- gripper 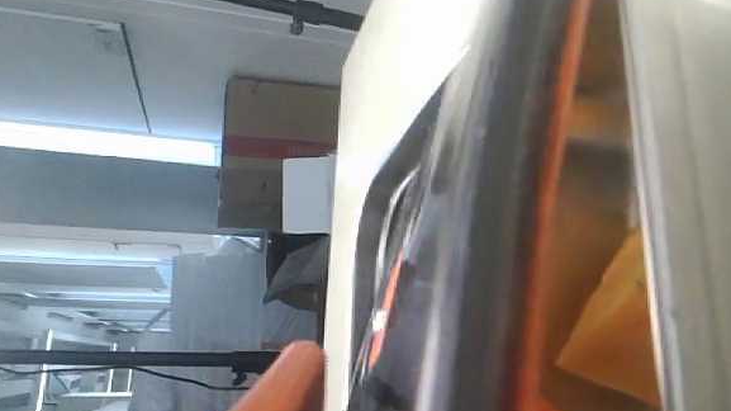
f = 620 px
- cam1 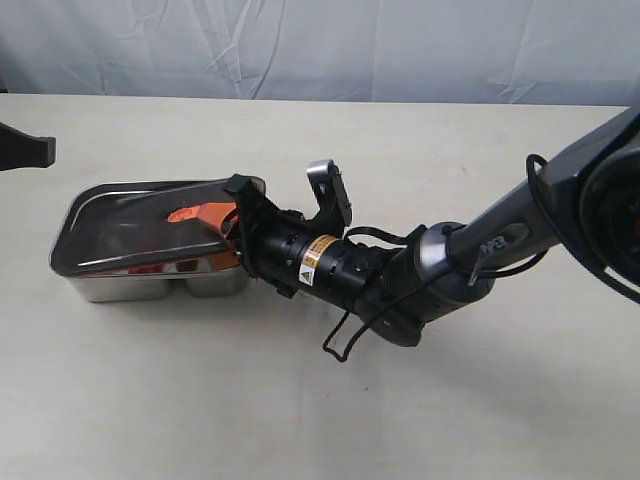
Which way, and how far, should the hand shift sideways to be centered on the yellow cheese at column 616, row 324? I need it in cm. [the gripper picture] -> right: 4.8 cm
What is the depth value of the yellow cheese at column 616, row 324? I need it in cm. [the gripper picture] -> about 13.6 cm
